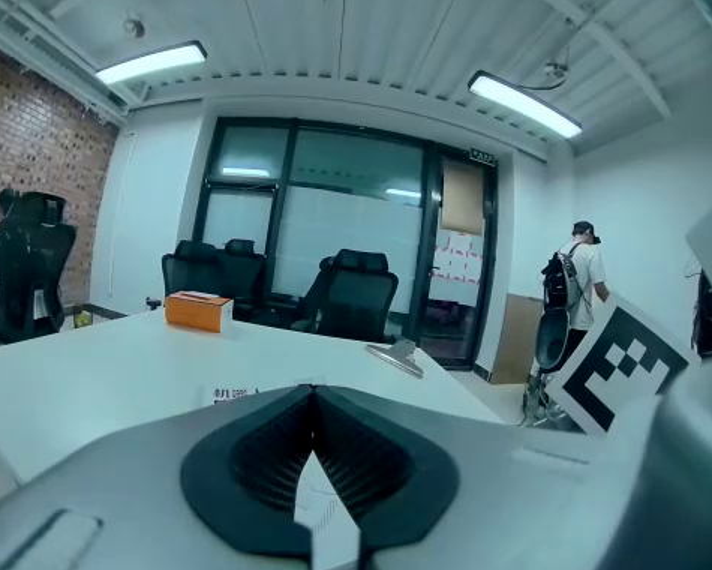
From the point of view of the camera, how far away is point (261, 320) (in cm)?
160.7

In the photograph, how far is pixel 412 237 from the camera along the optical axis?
2.473 metres

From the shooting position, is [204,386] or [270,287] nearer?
[204,386]

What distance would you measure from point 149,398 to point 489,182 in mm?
3361

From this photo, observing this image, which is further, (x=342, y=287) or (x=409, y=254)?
(x=409, y=254)

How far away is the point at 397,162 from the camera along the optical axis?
239.9 cm

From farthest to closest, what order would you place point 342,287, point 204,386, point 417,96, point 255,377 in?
point 417,96
point 342,287
point 255,377
point 204,386

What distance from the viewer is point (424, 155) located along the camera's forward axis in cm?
244.5

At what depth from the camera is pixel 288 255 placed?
227.5 centimetres

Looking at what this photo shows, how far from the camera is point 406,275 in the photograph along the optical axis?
2.486 meters

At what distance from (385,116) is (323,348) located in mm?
2476

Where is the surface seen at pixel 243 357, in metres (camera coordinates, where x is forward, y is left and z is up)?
(0.370, 0.202, -0.137)

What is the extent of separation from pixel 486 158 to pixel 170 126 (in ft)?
11.629

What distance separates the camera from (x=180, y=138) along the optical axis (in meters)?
1.674

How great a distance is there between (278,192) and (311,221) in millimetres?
463

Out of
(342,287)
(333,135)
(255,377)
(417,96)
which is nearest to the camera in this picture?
(255,377)

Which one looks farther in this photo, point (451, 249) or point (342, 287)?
point (451, 249)

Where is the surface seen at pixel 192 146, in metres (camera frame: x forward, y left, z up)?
(1.706, 1.631, 1.463)

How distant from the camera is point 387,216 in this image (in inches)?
95.05

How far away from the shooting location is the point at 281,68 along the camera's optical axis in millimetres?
1588

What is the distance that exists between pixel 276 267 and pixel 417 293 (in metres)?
1.541

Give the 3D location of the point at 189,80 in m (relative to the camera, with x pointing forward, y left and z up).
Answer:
(1.502, 1.714, 2.307)

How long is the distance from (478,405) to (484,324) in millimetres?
2595
